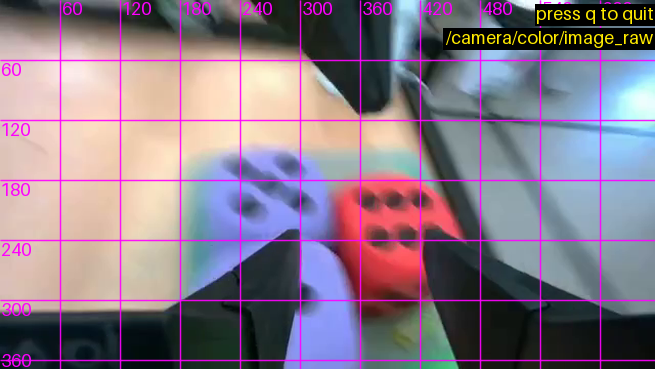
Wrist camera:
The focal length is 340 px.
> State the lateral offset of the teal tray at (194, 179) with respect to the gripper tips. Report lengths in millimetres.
left: 133
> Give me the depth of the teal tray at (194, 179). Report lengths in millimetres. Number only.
312
